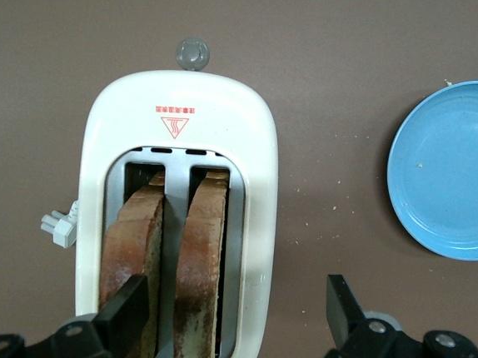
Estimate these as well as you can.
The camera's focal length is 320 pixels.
Need to know: does aligning with the bread seen at (x=199, y=261) require a leftward move of the jaws? True or false?
true
Please give the horizontal and the vertical move that line up the jaws with the blue plate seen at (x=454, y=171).
right: 0.236 m / up: 0.033 m
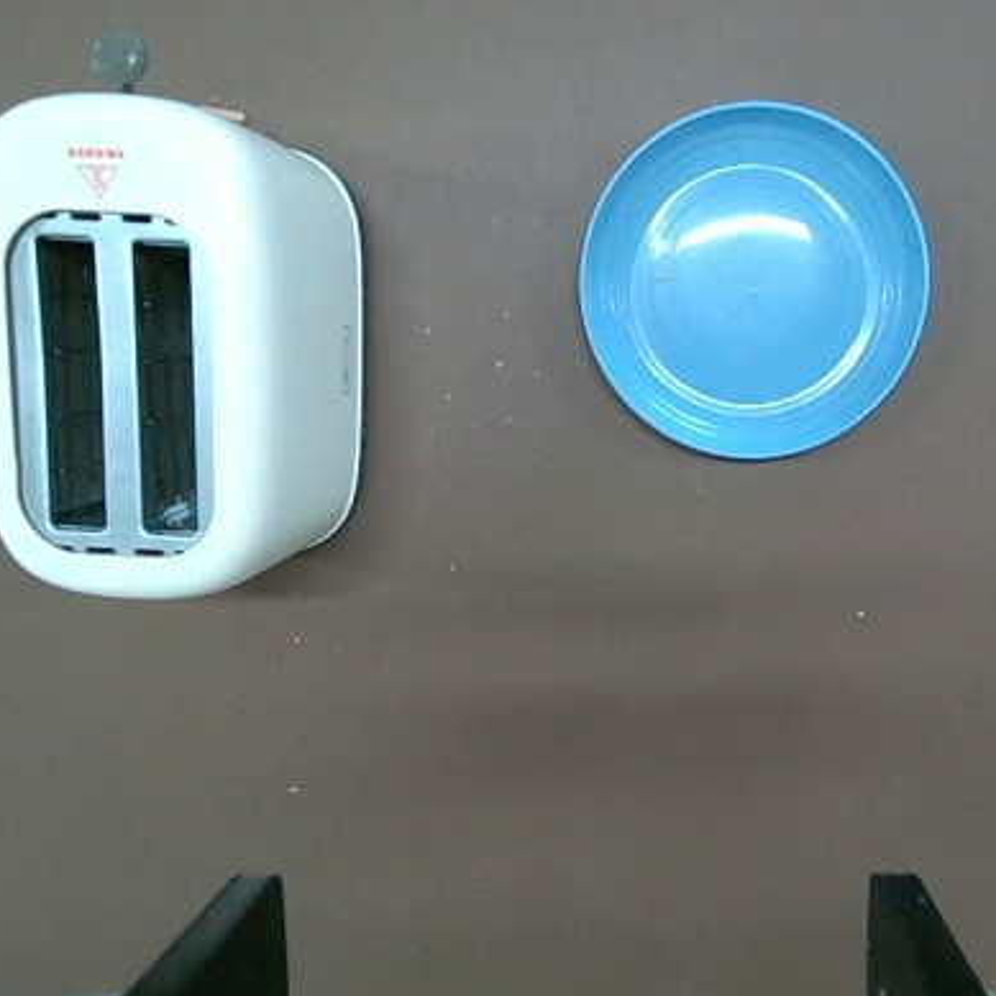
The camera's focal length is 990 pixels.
Need to know: does aligning with the white toaster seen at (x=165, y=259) require a leftward move of the jaws? True or false?
true
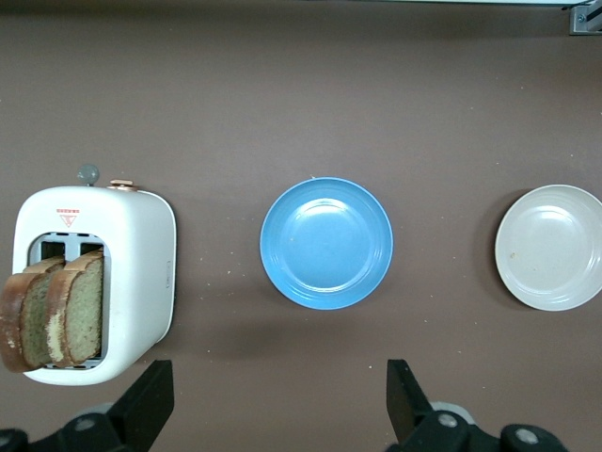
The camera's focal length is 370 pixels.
Need to know: does aligning with the toaster require a leftward move of the jaws? True or false?
true
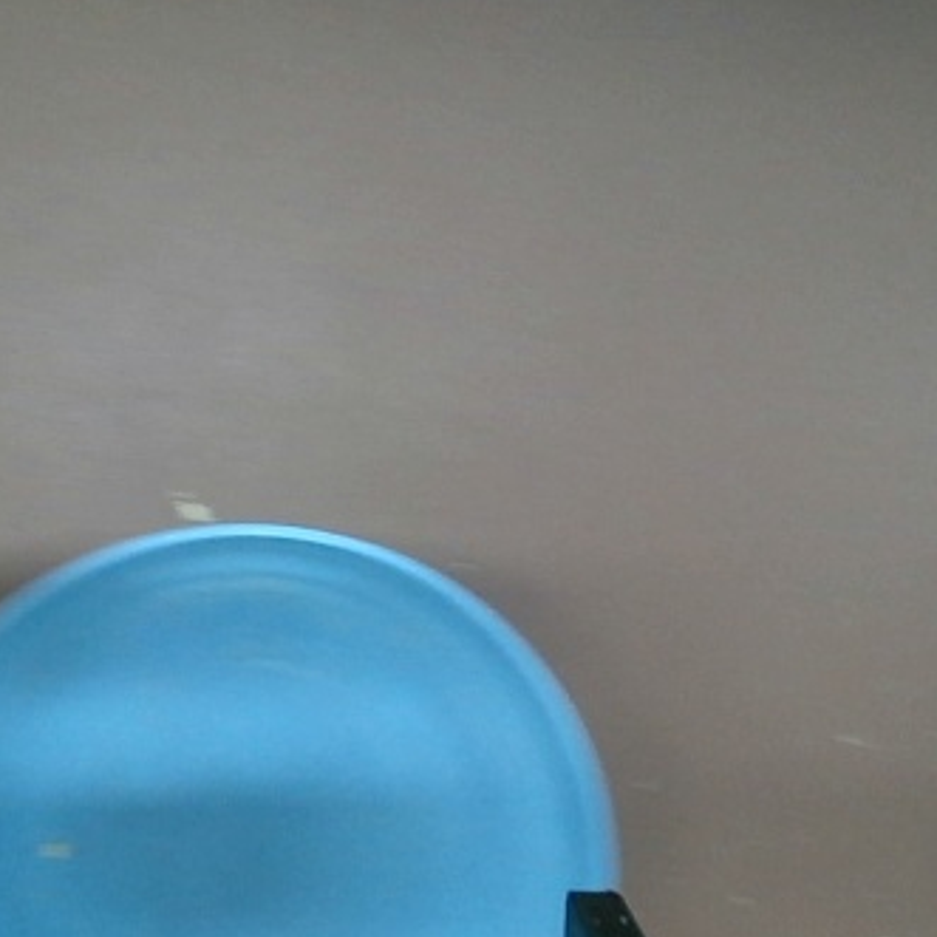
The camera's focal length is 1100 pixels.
Need to know: does aligning with the blue plate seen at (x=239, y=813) require a leftward move of the jaws? True or false?
true
